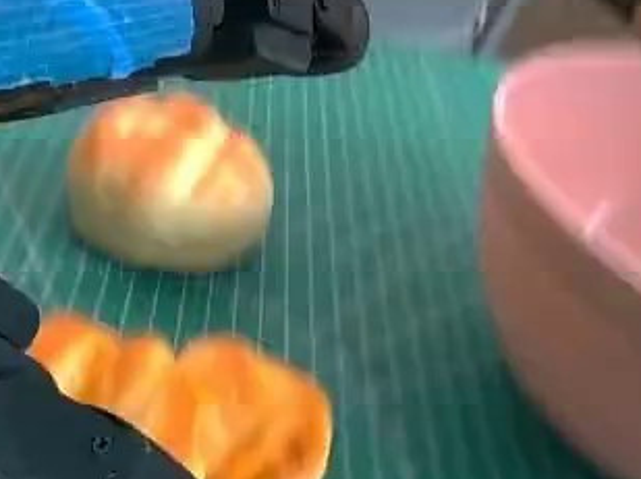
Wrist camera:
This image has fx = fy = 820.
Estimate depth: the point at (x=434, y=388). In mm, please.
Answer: 285 mm
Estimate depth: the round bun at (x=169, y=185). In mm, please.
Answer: 277 mm
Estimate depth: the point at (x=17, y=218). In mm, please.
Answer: 291 mm
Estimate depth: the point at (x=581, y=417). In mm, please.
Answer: 239 mm
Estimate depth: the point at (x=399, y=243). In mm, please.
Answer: 344 mm
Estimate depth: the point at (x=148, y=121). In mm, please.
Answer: 292 mm
